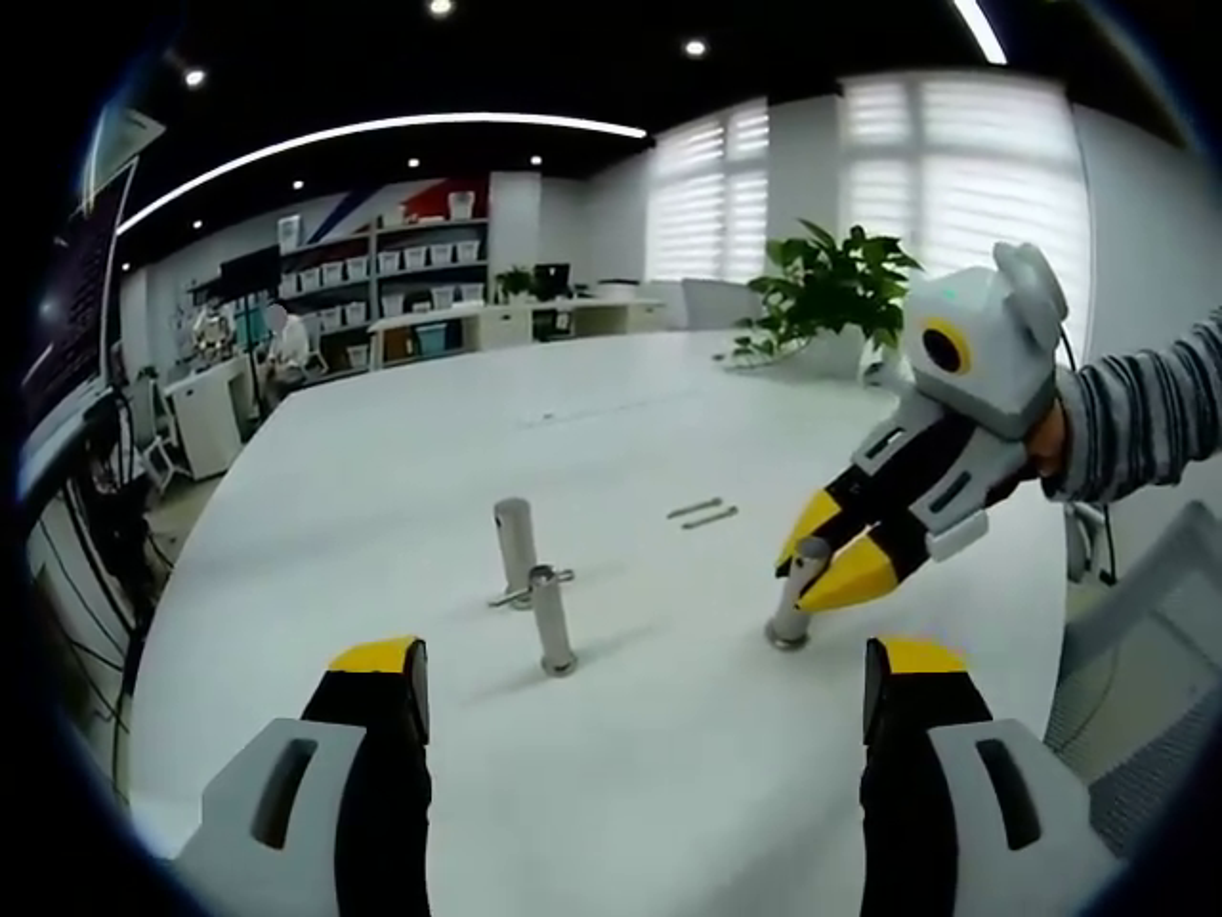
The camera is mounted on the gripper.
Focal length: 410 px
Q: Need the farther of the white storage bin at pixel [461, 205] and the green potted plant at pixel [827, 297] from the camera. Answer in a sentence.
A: That would be the white storage bin.
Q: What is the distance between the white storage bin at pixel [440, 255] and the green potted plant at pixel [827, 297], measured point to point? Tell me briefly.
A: approx 192.8 in
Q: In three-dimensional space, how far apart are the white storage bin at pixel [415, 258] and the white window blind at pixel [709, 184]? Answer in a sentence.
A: My estimate is 136.3 in.
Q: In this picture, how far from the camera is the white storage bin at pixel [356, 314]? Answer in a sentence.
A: The camera is 147.8 in from the white storage bin at pixel [356, 314].
